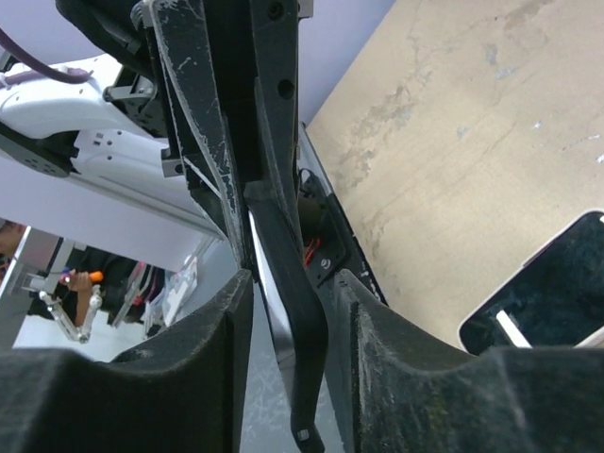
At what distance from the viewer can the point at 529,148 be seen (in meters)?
0.37

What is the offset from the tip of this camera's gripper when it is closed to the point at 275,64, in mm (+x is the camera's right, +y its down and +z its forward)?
(-9, -89, 33)

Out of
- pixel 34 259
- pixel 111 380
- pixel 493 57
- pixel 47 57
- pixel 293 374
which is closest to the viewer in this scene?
pixel 111 380

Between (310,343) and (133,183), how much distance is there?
0.78 m

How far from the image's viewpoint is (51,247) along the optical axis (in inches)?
47.39

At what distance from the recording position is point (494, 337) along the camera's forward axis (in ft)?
1.06

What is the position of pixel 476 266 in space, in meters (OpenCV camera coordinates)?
(0.159, 0.037, 0.373)

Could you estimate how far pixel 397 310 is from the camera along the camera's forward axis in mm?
433

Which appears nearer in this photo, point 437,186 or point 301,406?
point 301,406

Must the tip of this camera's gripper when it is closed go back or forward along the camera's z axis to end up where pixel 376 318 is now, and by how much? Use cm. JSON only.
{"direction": "back", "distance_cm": 5.4}

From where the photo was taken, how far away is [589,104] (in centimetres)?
33.9

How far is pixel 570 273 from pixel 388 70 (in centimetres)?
42.4

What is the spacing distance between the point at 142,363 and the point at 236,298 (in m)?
0.05

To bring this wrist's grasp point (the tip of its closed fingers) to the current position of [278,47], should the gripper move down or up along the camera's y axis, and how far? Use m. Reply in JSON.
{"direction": "up", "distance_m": 0.097}

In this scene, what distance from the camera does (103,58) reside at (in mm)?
355

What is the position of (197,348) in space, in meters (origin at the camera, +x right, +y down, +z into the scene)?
(-0.019, 0.023, 0.075)

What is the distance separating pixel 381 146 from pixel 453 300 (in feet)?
0.84

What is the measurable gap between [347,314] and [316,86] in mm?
720

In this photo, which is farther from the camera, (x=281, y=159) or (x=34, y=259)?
(x=34, y=259)

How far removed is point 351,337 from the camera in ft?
0.31

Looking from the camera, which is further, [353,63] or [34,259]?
[34,259]

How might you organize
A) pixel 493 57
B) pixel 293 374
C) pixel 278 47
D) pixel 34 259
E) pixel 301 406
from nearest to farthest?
pixel 293 374, pixel 301 406, pixel 278 47, pixel 493 57, pixel 34 259

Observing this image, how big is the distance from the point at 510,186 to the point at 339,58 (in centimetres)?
46.6

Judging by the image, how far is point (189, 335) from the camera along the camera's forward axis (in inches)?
3.33

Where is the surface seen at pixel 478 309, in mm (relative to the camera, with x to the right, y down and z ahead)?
(149, 69, 343)

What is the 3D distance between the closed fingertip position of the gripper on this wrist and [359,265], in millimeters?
365

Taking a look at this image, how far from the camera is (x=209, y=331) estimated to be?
0.284 ft
